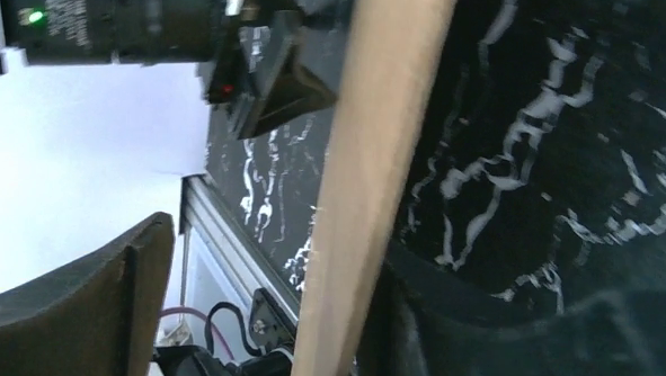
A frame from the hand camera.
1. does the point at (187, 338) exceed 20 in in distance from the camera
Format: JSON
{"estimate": true}
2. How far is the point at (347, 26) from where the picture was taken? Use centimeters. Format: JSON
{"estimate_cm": 35.1}
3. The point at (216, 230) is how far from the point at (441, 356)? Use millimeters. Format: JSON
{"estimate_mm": 568}
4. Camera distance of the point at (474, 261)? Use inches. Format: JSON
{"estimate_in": 11.5}
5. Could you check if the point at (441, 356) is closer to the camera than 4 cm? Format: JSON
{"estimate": false}
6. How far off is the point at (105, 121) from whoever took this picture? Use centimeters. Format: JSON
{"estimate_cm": 56.0}
